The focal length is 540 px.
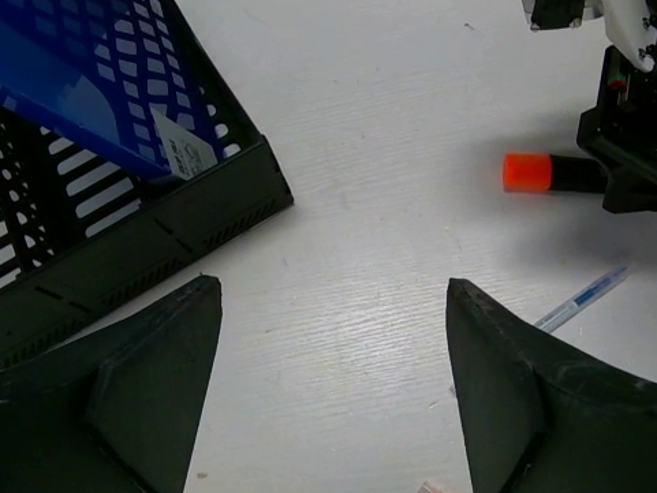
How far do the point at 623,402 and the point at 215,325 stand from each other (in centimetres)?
10.7

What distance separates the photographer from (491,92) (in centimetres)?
42.9

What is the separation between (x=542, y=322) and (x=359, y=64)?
25.8 cm

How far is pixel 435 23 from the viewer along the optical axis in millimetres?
460

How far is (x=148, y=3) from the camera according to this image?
464 millimetres

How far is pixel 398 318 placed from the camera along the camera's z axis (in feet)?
1.233

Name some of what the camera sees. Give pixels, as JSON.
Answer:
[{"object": "black rack", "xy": [88, 238]}]

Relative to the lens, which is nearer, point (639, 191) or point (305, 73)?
point (639, 191)

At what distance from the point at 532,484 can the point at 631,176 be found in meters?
0.282

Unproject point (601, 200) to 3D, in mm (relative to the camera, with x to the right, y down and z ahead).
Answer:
(201, -34, 384)

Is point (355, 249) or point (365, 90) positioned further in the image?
point (365, 90)

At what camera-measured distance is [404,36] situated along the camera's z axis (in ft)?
1.508

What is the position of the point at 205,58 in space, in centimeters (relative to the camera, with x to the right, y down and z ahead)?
(-8.9, -13.8, 39.0)

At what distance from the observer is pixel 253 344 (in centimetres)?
38.4

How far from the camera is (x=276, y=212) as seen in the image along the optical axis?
417 millimetres

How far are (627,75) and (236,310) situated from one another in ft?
0.946

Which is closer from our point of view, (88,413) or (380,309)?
(88,413)

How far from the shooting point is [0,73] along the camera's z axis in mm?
244
